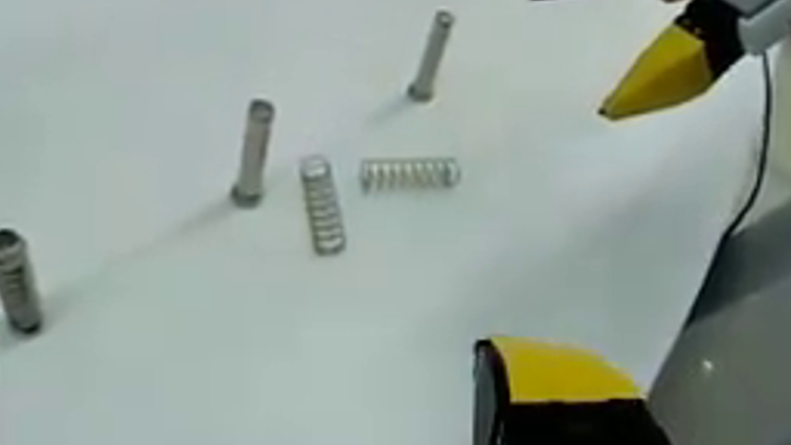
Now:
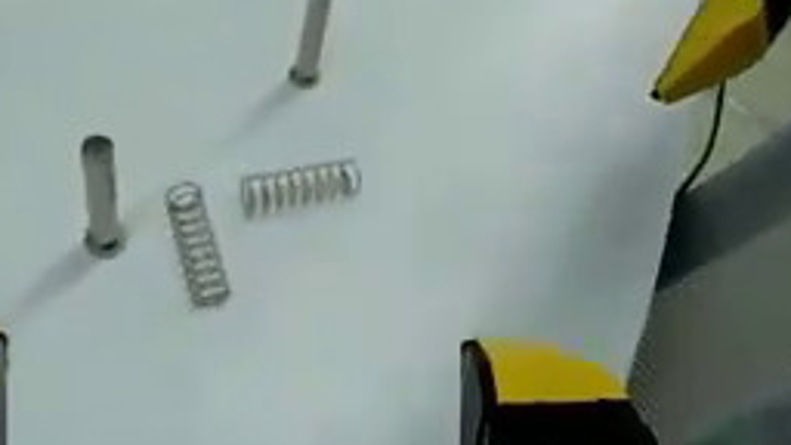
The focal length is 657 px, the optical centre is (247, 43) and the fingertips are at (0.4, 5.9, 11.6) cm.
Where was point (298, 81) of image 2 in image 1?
[415, 96]
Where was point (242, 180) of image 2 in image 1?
[362, 162]
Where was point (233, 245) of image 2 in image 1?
[352, 213]
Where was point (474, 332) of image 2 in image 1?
[497, 330]
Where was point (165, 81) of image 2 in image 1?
[303, 79]
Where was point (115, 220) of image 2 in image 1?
[261, 177]
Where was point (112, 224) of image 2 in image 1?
[258, 179]
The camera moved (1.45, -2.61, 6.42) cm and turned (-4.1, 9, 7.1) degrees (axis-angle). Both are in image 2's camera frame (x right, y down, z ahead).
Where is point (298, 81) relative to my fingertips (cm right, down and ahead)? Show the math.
In image 1: (415, 96)
Lens distortion: small
Corrected for the turn = (415, 96) rotated by (4.1, -9, -7.1) degrees = (311, 34)
Shift in y = 34 - 81 = -47 px
Pixels from centre = 34 - 43 = -9 px
Depth = (focal length * move down - pixels from centre * move ahead) / shift = (657 * (-2.61) - (-9) * 6.42) / (-47) = (-1714.77 - (-57.78)) / (-47) = -1656.99 / (-47) = 35.3 cm
Right of the camera = (x - centre x) * depth / focal length = (298 - 247) * 35.3 / 657 = 2.7 cm
Down from the camera = (y - centre y) * depth / focal length = (81 - 43) * 35.3 / 657 = 2.0 cm
Offset = (right, down, depth) - fingertips = (2.7, 2.0, 35.3) - (0.4, 5.9, 11.6) = (2.3, -3.9, 23.7) cm
Between the fingers? no
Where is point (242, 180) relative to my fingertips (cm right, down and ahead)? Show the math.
In image 1: (362, 162)
Lens distortion: small
Corrected for the turn = (362, 162) rotated by (4.1, -9, -7.1) degrees = (268, 104)
Shift in y = 104 - 180 = -76 px
Pixels from centre = 104 - 43 = 61 px
Depth = (focal length * move down - pixels from centre * move ahead) / shift = (657 * (-2.61) - 61 * 6.42) / (-76) = (-1714.77 - 391.62) / (-76) = -2106.39 / (-76) = 27.7 cm
Right of the camera = (x - centre x) * depth / focal length = (242 - 247) * 27.7 / 657 = -0.2 cm
Down from the camera = (y - centre y) * depth / focal length = (180 - 43) * 27.7 / 657 = 5.8 cm
Offset = (right, down, depth) - fingertips = (-0.2, 5.8, 27.7) - (0.4, 5.9, 11.6) = (-0.6, -0.1, 16.1) cm
Between the fingers? no
